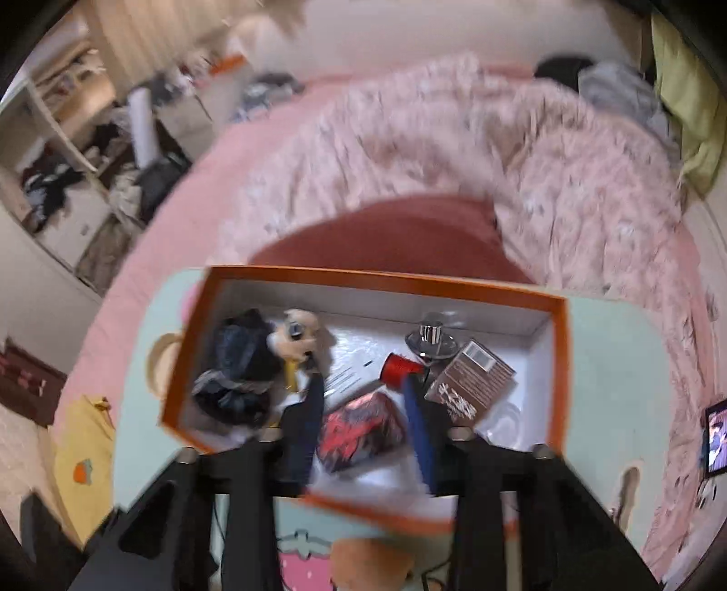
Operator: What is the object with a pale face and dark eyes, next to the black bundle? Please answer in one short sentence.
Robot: It appears to be a small toy figure or doll.
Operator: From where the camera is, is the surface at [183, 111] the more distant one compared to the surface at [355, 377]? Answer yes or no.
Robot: yes
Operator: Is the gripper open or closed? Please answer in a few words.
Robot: The gripper is open.
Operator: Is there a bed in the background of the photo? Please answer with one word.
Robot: Yes
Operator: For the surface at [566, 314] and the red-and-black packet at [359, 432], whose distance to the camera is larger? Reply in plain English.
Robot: The red-and-black packet at [359, 432] is farther.
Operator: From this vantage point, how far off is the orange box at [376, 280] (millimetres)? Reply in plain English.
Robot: Maybe 165 mm.
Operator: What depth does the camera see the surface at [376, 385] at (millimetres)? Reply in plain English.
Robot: Depth: 194 mm.
